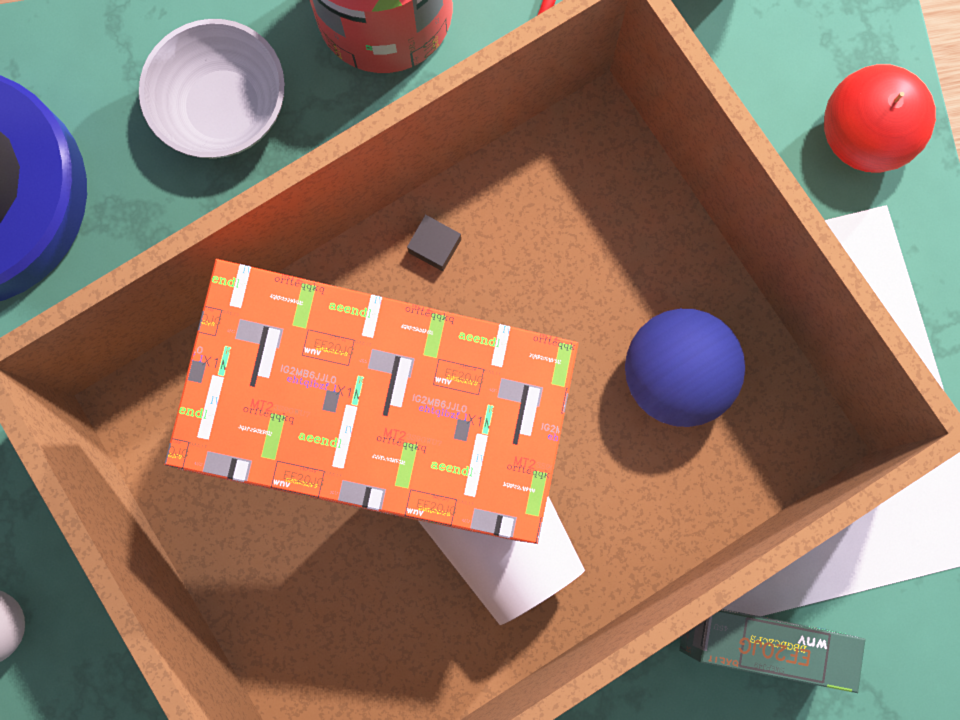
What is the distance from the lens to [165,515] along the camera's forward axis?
683 millimetres

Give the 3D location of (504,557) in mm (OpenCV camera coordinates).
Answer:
(13, 103, 611)

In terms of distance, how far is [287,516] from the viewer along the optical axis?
0.683 meters

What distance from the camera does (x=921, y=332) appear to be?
2.299 feet

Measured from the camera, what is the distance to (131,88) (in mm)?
728

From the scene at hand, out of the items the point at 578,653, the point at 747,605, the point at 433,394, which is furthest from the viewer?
the point at 747,605

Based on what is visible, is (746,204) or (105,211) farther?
(105,211)

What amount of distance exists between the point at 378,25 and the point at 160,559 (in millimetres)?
325

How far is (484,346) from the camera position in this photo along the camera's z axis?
0.556 meters

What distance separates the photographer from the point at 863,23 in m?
0.732

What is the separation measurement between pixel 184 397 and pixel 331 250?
7.75 inches

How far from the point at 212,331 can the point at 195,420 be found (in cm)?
4.2

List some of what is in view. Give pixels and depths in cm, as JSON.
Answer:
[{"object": "bowl", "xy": [211, 88], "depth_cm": 72.4}, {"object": "box", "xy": [777, 649], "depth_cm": 60.5}]

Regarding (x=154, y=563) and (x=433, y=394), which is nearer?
(x=433, y=394)

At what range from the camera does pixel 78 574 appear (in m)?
0.682

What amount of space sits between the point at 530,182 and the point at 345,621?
28.3 cm

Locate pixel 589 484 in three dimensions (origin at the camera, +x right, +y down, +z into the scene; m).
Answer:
(0.064, 0.073, 0.685)

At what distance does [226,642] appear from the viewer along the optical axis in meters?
0.672
